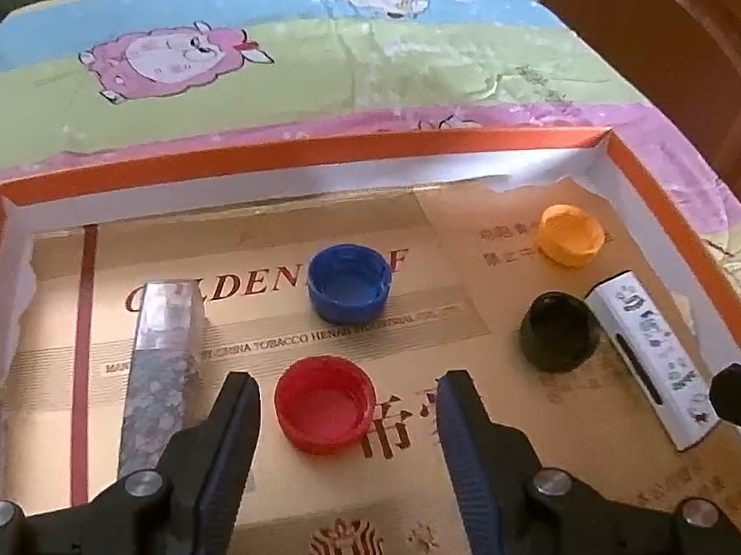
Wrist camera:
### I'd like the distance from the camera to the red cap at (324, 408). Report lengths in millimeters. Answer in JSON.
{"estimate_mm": 154}

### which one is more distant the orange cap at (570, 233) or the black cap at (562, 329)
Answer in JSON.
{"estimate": "orange cap"}

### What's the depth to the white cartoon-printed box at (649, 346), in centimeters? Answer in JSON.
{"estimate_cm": 17.4}

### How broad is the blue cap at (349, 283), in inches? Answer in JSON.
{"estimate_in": 1.2}

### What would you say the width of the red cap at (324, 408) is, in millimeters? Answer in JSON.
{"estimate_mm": 31}

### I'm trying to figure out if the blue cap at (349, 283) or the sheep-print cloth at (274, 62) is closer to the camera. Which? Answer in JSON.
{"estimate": "blue cap"}

